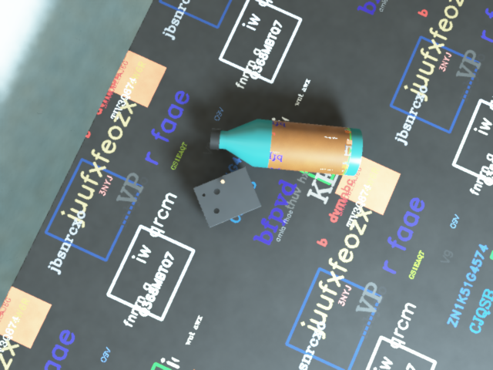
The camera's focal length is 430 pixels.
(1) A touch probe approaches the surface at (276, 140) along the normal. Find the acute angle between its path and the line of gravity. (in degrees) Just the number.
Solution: 0
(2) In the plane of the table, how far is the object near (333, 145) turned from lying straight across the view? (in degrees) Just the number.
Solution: 5
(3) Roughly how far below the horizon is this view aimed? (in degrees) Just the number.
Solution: 86
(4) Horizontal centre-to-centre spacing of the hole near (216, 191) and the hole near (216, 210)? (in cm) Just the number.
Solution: 3
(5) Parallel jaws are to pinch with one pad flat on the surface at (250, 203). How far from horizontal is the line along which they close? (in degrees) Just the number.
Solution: 90
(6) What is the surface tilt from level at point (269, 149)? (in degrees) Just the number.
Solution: 23
